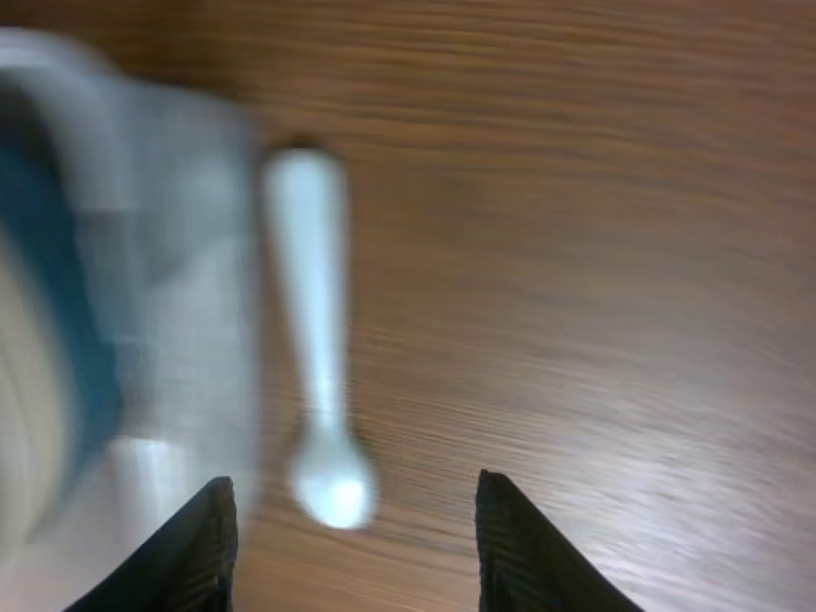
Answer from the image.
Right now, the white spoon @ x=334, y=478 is 14.4cm from the gripper tips.
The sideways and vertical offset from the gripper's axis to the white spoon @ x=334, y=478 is 0.4cm left and 9.3cm down.
